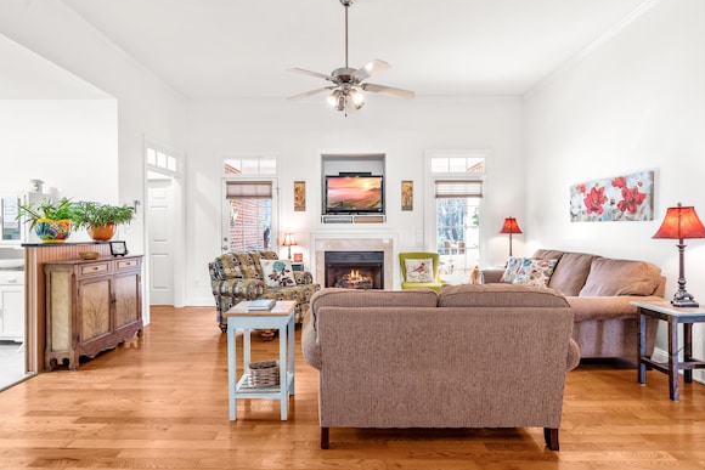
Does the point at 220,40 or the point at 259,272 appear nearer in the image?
the point at 220,40

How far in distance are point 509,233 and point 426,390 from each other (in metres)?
4.80

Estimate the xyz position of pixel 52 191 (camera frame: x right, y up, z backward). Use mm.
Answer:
(-3276, 477, -4711)

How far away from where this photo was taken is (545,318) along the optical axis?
2.19m

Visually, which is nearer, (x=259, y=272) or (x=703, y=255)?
(x=703, y=255)

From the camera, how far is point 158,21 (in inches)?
168

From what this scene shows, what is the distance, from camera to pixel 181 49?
494cm

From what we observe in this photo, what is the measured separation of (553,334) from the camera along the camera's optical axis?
7.23ft

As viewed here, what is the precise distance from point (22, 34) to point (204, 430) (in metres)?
3.44

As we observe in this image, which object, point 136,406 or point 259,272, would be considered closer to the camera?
point 136,406

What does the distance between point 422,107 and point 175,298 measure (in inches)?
190

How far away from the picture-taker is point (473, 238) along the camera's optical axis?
6.86 m

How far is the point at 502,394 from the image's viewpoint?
226 cm

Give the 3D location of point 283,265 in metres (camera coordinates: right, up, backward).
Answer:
(-0.91, -0.40, -5.68)

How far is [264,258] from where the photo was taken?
5883 mm

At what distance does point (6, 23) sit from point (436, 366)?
4.03 m

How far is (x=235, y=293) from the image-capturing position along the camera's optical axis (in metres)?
5.00

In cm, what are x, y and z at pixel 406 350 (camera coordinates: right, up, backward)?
(28, -60, -223)

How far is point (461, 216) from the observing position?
22.5ft

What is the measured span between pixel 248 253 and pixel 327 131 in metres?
2.36

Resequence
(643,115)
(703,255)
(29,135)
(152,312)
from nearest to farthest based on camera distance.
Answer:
(703,255) < (643,115) < (29,135) < (152,312)

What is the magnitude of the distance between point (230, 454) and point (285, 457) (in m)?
0.30

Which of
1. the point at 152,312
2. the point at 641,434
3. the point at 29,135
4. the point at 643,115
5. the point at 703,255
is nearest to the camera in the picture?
the point at 641,434
